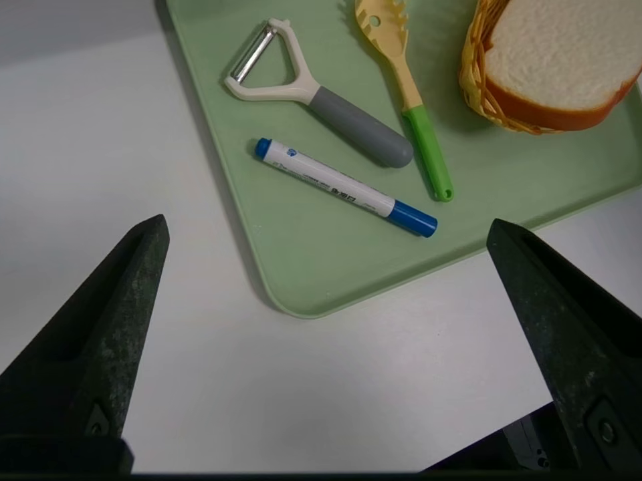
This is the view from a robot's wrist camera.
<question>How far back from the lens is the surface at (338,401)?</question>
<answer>31.4 centimeters</answer>
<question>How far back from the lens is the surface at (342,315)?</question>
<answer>32.0 centimeters</answer>
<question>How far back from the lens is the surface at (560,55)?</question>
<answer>31.8 centimeters</answer>
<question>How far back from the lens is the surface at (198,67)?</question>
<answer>29.9 centimeters</answer>
